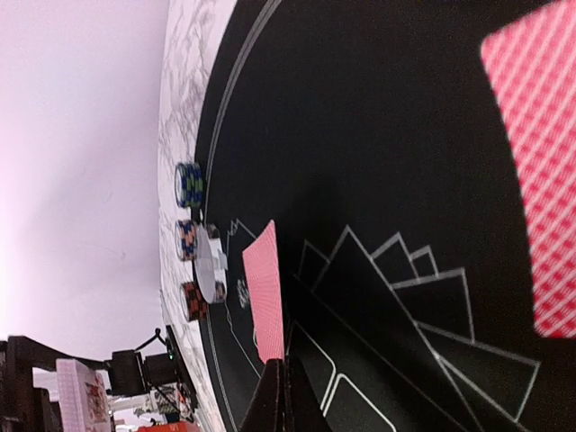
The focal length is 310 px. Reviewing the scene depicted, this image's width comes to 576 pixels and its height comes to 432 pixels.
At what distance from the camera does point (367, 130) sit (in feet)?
0.284

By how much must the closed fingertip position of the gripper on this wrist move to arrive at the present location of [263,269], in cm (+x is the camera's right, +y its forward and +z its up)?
(-0.9, 3.8, 2.8)

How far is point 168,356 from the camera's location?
0.519 metres

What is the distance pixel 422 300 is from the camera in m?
0.073

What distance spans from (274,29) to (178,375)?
1.820ft

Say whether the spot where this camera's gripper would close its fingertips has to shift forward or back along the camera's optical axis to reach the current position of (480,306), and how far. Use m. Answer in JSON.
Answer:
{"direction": "back", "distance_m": 0.036}

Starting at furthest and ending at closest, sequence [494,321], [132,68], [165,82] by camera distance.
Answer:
[132,68]
[165,82]
[494,321]

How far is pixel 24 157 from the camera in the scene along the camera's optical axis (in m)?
0.463

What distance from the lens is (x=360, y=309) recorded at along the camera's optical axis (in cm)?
9.5

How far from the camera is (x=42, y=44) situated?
0.415 m

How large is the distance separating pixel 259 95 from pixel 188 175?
0.120m

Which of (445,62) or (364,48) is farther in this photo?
(364,48)

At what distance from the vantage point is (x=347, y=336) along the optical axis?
10.0 centimetres

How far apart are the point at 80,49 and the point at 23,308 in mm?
598

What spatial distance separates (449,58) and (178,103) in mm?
348

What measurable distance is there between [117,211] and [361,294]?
625mm

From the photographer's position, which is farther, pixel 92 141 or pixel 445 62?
pixel 92 141

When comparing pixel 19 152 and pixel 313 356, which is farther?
pixel 19 152

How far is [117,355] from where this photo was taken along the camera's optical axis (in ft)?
1.530

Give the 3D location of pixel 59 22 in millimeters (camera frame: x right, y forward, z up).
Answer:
(-431, 418, 373)

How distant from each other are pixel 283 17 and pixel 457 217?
11.4 centimetres

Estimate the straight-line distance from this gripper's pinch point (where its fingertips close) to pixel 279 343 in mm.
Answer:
27

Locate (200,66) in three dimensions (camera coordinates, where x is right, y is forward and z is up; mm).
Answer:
(-74, 259, 136)

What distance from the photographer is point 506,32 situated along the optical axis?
1.78 inches

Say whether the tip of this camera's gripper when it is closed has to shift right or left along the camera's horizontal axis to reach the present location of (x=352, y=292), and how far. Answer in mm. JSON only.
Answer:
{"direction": "right", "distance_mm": 22}

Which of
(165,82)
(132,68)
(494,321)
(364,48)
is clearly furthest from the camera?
(132,68)

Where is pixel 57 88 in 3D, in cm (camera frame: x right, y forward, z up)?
(-43.0, 45.6, 24.0)
